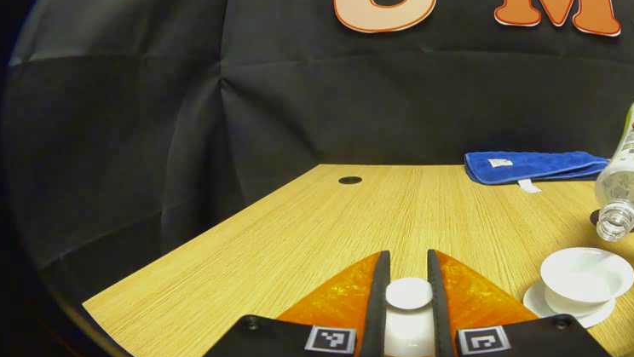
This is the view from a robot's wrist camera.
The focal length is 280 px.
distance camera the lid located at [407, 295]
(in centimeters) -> The lid located at [407, 295] sits about 10.7 centimeters away.
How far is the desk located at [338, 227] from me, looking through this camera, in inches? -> I'd estimate 16.5 inches.
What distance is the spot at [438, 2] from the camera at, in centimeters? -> 46.6 centimeters, roughly.
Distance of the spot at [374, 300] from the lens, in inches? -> Roughly 4.1 inches.
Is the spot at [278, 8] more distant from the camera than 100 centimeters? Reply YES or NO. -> NO.
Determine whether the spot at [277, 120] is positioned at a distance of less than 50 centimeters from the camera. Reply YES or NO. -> NO.
